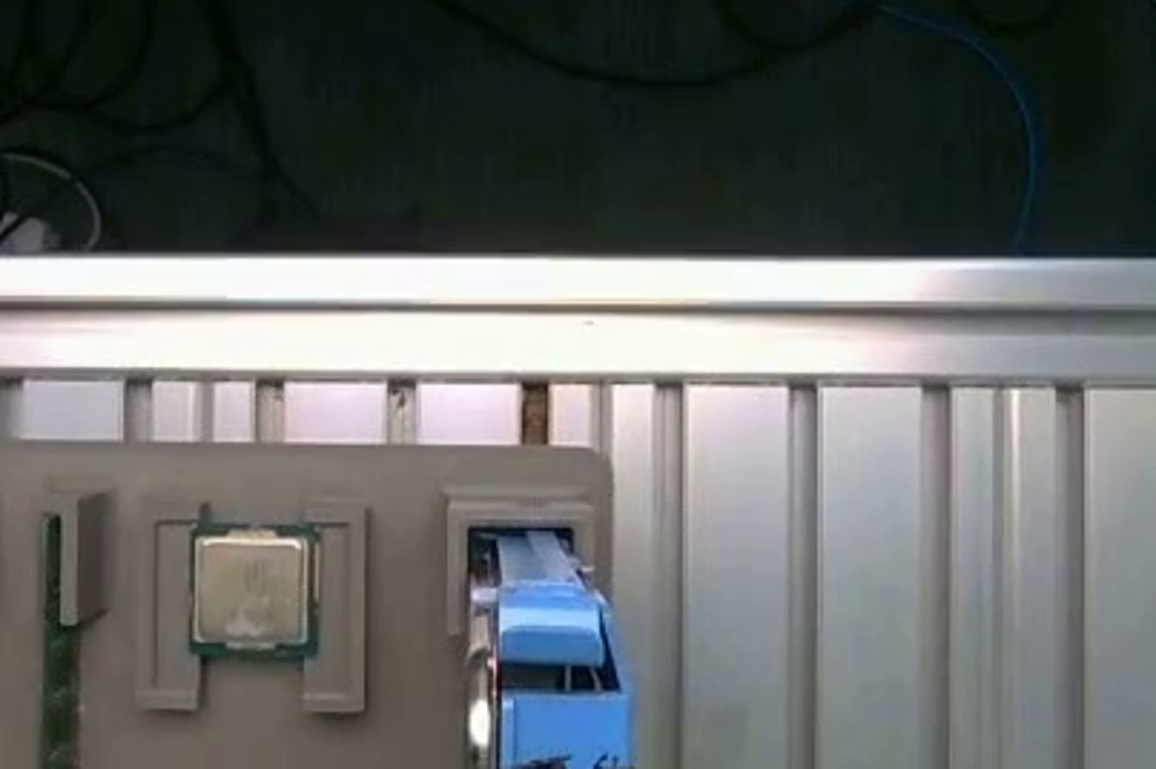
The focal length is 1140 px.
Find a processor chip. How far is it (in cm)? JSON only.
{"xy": [256, 572], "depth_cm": 31.9}
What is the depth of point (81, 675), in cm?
33.2
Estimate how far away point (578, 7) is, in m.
1.150
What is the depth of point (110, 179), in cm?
116.9
